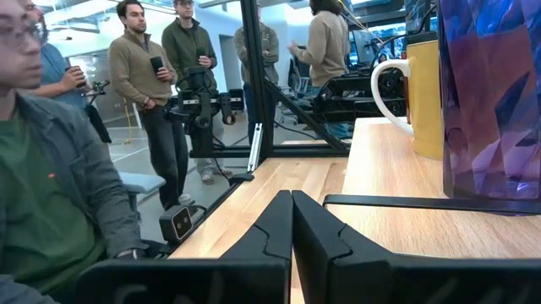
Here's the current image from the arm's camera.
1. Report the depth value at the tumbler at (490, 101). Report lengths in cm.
About 16.5 cm.
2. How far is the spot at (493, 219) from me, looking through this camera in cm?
About 17.9 cm from the camera.
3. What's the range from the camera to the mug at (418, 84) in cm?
Estimated at 28.3 cm.
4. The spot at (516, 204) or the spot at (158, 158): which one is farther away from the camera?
The spot at (158, 158).
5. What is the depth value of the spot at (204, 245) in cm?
Somewhere near 44.6 cm.
